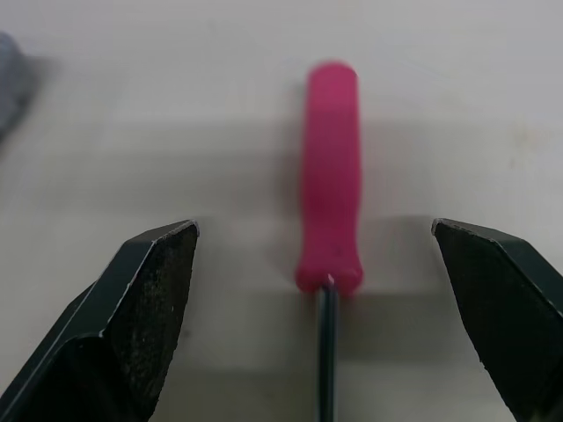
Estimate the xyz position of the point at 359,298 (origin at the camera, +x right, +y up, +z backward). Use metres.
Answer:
(0.021, -0.024, -0.095)

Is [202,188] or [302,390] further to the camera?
[202,188]

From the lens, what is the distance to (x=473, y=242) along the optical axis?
0.078 meters

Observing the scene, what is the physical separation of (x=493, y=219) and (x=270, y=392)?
81 millimetres

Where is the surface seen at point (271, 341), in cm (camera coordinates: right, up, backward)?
(-0.3, -3.4, -8.9)

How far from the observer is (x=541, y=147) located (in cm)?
11.8

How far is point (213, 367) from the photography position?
0.086 m

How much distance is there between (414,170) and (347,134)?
1.00 inches

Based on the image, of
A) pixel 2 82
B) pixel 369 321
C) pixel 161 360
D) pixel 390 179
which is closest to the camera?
pixel 161 360

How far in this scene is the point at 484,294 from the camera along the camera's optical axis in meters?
0.074

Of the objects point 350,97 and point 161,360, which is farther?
point 350,97

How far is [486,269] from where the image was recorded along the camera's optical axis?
0.240ft

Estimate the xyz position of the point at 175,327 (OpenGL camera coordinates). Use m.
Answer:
(-0.027, -0.029, -0.084)

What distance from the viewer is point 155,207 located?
11.1cm

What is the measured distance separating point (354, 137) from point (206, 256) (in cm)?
6.0

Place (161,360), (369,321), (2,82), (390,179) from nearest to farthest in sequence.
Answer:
(161,360) → (369,321) → (390,179) → (2,82)

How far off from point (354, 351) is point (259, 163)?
0.066 meters

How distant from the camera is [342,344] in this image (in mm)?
88

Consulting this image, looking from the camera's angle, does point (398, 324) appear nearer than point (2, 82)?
Yes

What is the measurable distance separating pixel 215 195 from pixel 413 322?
70mm

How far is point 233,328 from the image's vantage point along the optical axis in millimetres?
91

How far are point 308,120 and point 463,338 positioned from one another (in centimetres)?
7.6

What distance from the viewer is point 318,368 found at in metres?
0.086
